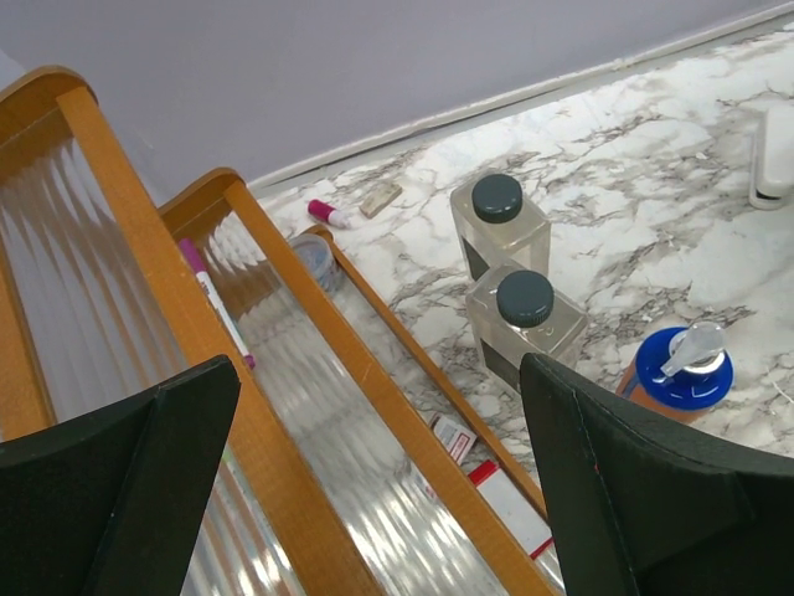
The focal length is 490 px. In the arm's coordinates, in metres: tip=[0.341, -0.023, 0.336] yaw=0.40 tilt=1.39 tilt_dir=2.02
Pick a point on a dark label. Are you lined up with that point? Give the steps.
Dark label: pixel (498, 363)
Where the gripper would land if lowered vertically: (450, 464)
Offset right in the image ≈ 0.033 m
Offset up in the image ≈ 0.091 m
Image right, in the arm's axes = (cos(yaw), sin(yaw)) = (cos(0.40), sin(0.40)) = (0.921, 0.389)
Image up, in the arm's axes = (-sin(yaw), cos(yaw)) = (-0.389, 0.921)
Move = offset right * image right + offset up * image up = 0.033 * (0.921, 0.389) + 0.091 * (-0.389, 0.921) = (-0.005, 0.097) m
Goal = tip + move = (0.341, -0.023) + (-0.005, 0.097) = (0.336, 0.074) m
Distance to move = sqrt((-0.005)^2 + 0.097^2) = 0.097 m
Lined up (within 0.02 m)? 0.097 >= 0.02, so no
